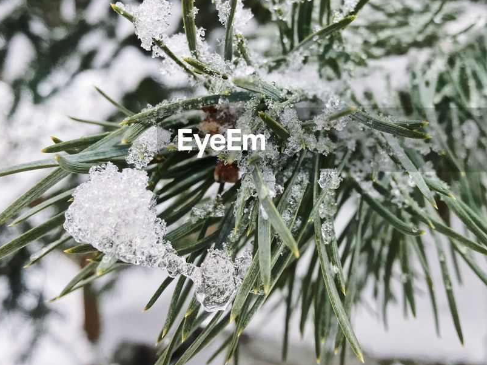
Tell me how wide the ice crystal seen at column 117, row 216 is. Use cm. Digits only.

2.6

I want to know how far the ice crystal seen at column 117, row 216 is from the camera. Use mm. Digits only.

135

